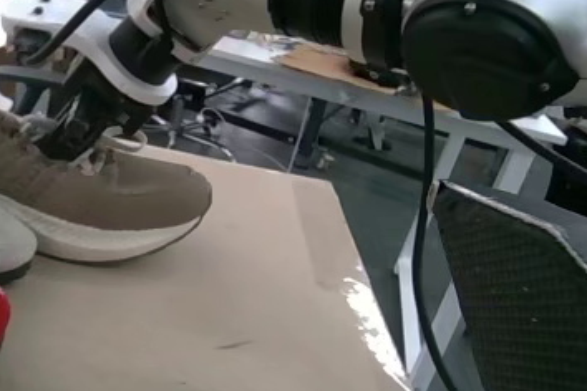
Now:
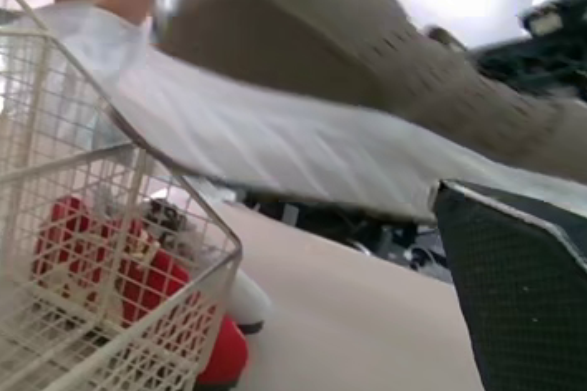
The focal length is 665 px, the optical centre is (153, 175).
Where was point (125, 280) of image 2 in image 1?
out of view
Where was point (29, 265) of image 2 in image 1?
out of view
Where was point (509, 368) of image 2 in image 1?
on the gripper
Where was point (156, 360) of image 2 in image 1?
out of view
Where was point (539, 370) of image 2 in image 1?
on the gripper
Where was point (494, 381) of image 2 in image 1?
on the gripper
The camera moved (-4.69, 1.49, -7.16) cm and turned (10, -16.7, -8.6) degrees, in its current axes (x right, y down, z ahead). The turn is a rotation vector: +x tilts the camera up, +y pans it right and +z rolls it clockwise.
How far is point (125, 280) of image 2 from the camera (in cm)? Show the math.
Same point in image 1: out of view, so can't triangulate
Estimated depth ≈ 40.3 cm
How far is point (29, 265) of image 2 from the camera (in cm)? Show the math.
Same point in image 1: out of view, so can't triangulate
Estimated depth ≈ 42.7 cm
